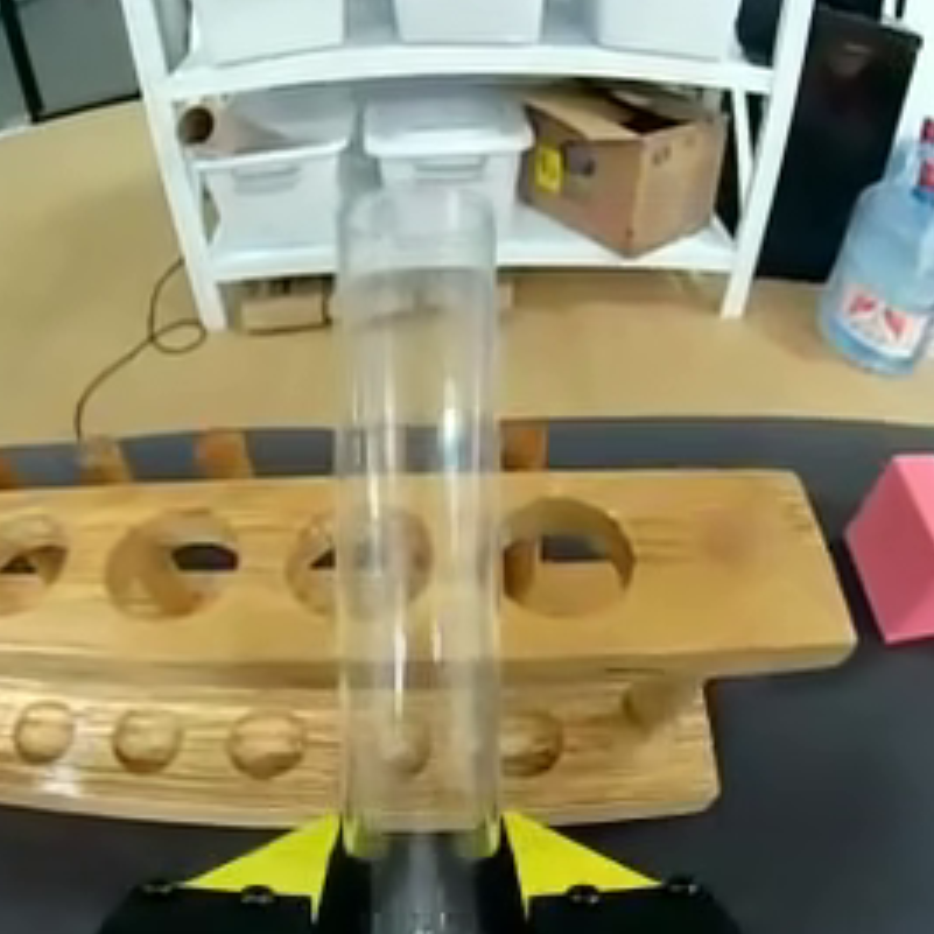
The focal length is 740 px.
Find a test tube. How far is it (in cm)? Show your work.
Location: (418, 313)
Endpoints: (344, 745), (494, 745)
Apparent size = 494 - 344 = 150 px
Real size ≈ 1.9 cm
Depth = focal length · real size / apparent size = 740 · 1.9 / 150 = 9.4 cm
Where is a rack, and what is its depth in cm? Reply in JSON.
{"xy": [536, 246], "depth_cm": 135.9}
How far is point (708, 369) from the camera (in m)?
1.39
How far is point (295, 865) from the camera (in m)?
0.09
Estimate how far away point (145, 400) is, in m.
1.39
